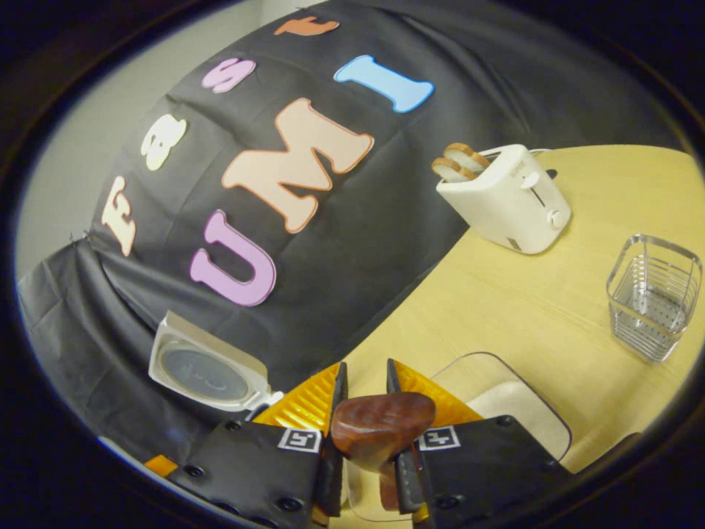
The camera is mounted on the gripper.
### Of the spot at pixel 281,128 and the spot at pixel 529,253, which is a longer way from the camera?
spot at pixel 281,128

### How far away does the spot at pixel 474,241 sit from the point where this was shot in inches?
22

### The spot at pixel 421,300 is how far from the camera in inches?
23

### Range to the spot at pixel 566,311 in inches?
9

### depth from camera for the spot at pixel 238,392
[inches]
14

